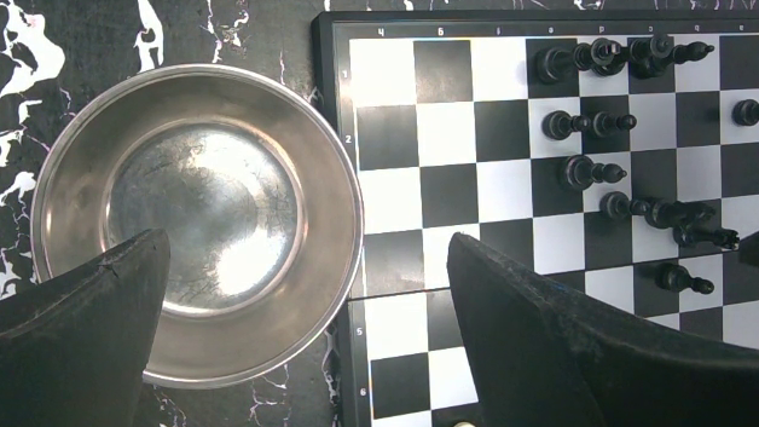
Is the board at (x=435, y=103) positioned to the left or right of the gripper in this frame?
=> right
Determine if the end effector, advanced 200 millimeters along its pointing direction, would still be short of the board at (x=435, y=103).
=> no
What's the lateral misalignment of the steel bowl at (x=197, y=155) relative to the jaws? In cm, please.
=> 5.5 centimeters left
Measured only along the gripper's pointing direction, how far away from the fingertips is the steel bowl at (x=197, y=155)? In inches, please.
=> about 3.6 inches
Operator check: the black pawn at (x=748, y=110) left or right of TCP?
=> right
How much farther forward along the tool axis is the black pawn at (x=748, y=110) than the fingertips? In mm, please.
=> about 143 millimeters
